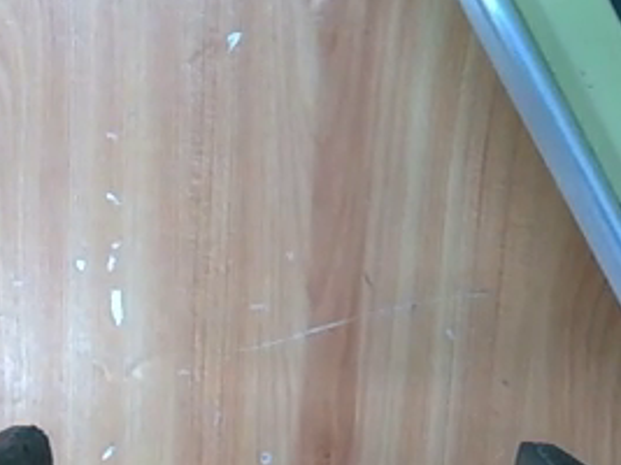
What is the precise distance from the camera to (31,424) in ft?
0.819

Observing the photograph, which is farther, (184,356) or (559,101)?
(184,356)

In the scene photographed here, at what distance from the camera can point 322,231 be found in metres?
0.248

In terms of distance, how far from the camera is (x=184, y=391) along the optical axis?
9.87 inches

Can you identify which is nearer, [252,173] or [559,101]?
[559,101]

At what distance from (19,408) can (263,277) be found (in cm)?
7.0

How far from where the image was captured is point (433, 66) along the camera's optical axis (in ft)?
0.804

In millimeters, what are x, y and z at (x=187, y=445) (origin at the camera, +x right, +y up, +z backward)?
(-32, -55, -252)

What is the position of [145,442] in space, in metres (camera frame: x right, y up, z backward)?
(-0.042, -0.054, -0.252)

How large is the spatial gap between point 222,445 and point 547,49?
0.436 feet

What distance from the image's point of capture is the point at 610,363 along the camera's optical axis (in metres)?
0.256

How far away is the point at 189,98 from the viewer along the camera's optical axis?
0.797ft

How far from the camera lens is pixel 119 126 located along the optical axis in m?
0.243

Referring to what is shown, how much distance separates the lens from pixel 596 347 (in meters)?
0.255

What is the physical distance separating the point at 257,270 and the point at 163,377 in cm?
3.6

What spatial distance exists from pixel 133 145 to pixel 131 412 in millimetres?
67

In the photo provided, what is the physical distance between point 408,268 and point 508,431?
5.1 centimetres

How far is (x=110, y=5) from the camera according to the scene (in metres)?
0.240

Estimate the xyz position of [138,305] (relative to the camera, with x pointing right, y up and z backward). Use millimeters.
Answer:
(-43, -19, -248)

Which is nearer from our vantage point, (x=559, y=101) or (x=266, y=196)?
(x=559, y=101)
